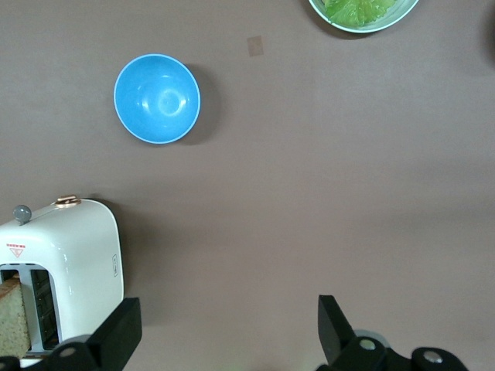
Q: Would a ruler show the blue bowl as wider than 0.06 m?
A. No
B. Yes
A: B
